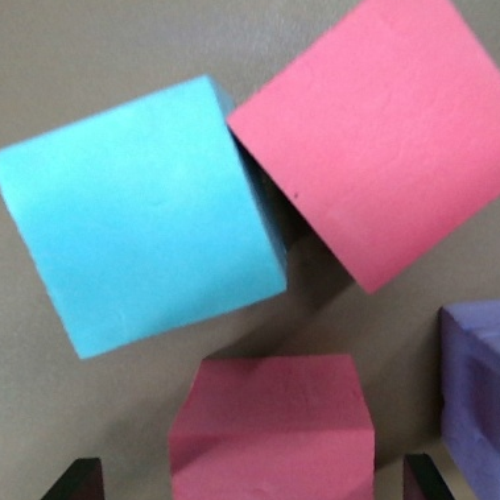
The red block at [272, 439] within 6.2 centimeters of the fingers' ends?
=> yes
